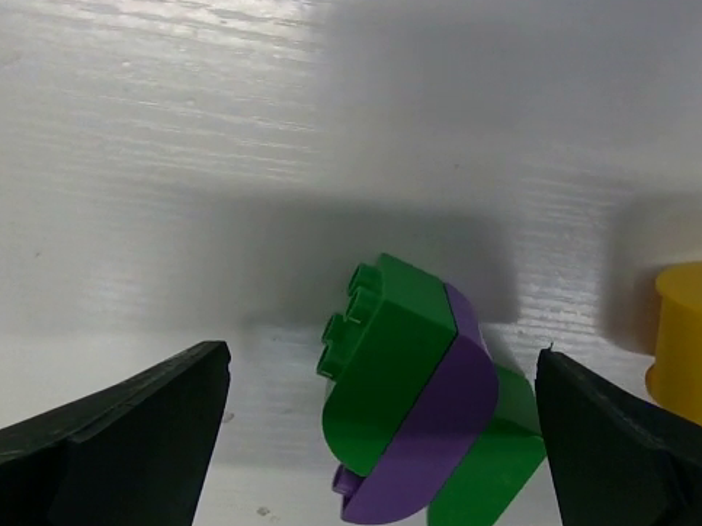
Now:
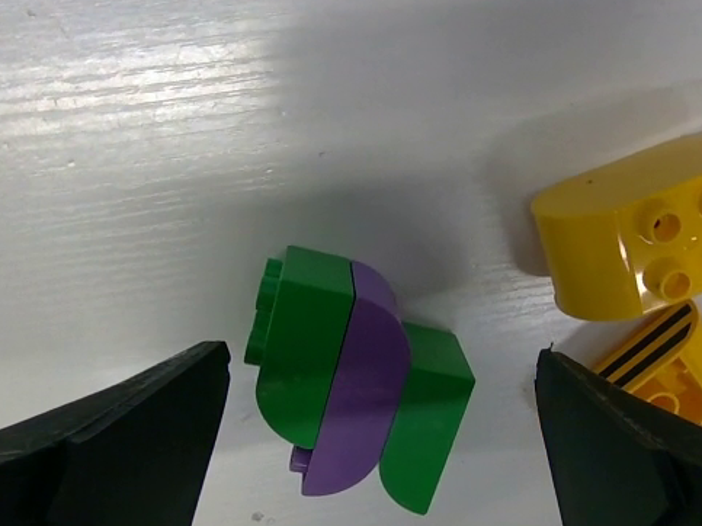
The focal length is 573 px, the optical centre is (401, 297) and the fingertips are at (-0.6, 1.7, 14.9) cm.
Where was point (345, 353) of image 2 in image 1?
[429, 387]
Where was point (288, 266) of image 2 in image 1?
[388, 281]
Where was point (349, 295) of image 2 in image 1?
[451, 330]
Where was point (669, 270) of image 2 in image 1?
out of view
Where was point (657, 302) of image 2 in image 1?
out of view
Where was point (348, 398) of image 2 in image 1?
[418, 433]
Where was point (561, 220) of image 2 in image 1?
[695, 312]
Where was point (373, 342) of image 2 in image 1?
[462, 382]
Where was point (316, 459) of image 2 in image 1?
[365, 487]
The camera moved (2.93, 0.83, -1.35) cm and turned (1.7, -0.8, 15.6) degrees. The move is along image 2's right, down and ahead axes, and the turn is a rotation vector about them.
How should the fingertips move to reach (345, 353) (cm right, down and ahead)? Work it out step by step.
Match in image 1: (429, 387)
Lens distortion: small
Without the rotation = (429, 387) rotated by (-1.7, 0.8, -15.6) degrees = (463, 392)
Parallax in x = 463 − 345 = 118 px
Pixels from centre = 463 − 401 = 62 px
Depth = (focal length × move right − pixels from centre × move ahead) ÷ parallax = (573 × 2.93 − 62 × (-1.35)) ÷ 118 = (1678.89 − (-83.7)) ÷ 118 = 1762.59 ÷ 118 = 14.9 cm
Right of the camera = (x − centre x) × depth ÷ focal length = (345 − 401) × 14.9 ÷ 573 = -1.5 cm
Down from the camera = (y − centre y) × depth ÷ focal length = (353 − 297) × 14.9 ÷ 573 = 1.5 cm
Offset = (right, down, depth) − fingertips = (-1.5, 1.5, 14.9) − (-0.6, 1.7, 14.9) = (-0.9, -0.2, 0.0) cm
Between the fingers? yes
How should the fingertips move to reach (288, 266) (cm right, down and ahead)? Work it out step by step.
Match in image 1: (388, 281)
Lens distortion: small
Without the rotation = (388, 281) rotated by (-1.7, 0.8, -15.6) degrees = (394, 301)
Parallax in x = 394 − 288 = 106 px
Pixels from centre = 394 − 401 = -7 px
Depth = (focal length × move right − pixels from centre × move ahead) ÷ parallax = (573 × 2.93 − (-7) × (-1.35)) ÷ 106 = (1678.89 − 9.45) ÷ 106 = 1669.44 ÷ 106 = 15.7 cm
Right of the camera = (x − centre x) × depth ÷ focal length = (288 − 401) × 15.7 ÷ 573 = -3.1 cm
Down from the camera = (y − centre y) × depth ÷ focal length = (266 − 297) × 15.7 ÷ 573 = -0.8 cm
Offset = (right, down, depth) − fingertips = (-3.1, -0.8, 15.7) − (-0.6, 1.7, 14.9) = (-2.5, -2.5, 0.8) cm
Between the fingers? no
